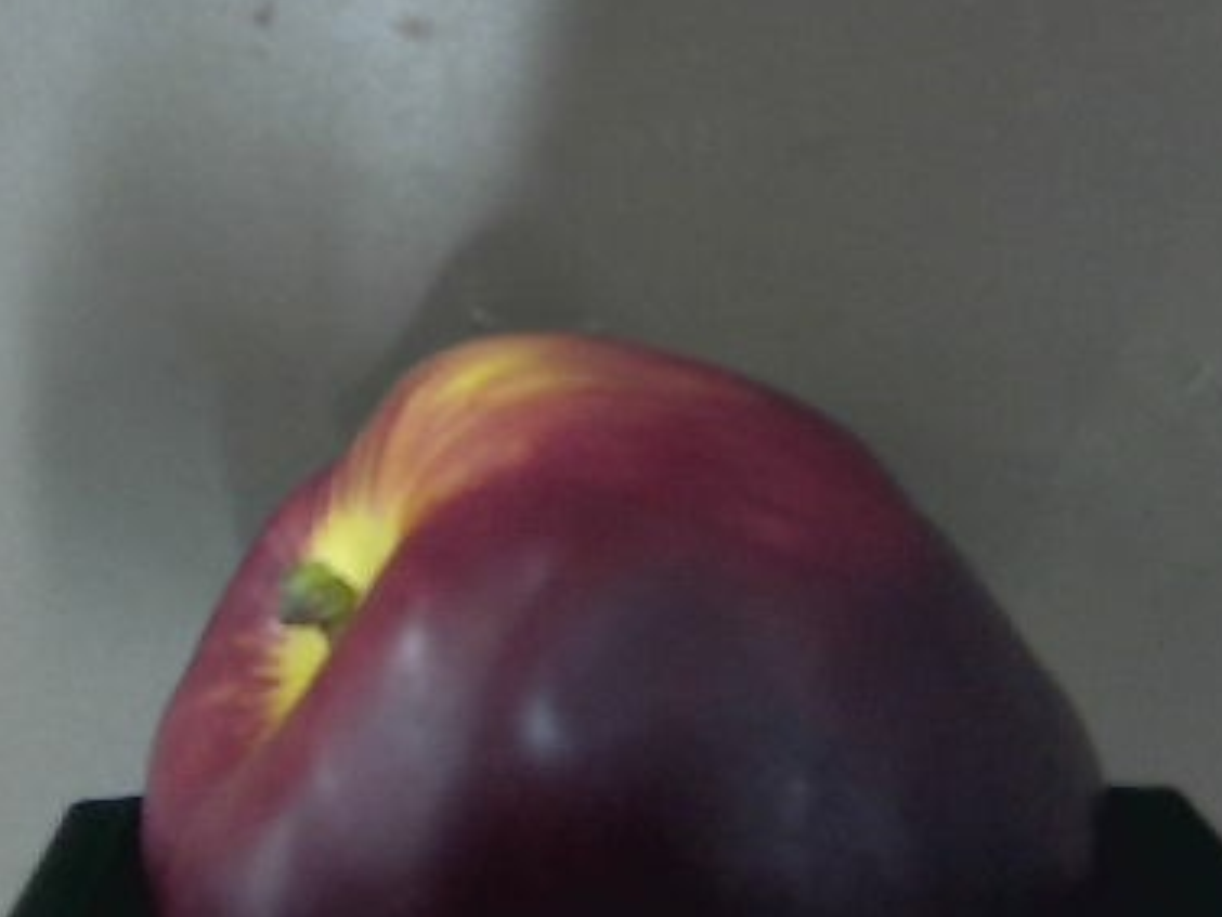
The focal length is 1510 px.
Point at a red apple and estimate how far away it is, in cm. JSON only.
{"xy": [599, 723], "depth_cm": 12.0}
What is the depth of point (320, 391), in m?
0.161
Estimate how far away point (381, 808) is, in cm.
12.1
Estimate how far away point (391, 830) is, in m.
0.120
